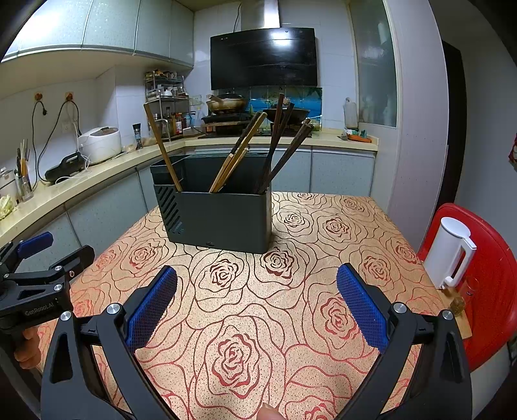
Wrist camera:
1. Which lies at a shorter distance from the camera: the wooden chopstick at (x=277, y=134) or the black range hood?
The wooden chopstick
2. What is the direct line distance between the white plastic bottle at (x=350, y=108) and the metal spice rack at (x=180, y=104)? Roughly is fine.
1.41 m
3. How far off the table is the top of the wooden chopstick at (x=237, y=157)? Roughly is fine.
0.22 m
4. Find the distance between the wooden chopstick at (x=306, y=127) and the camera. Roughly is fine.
0.21 m
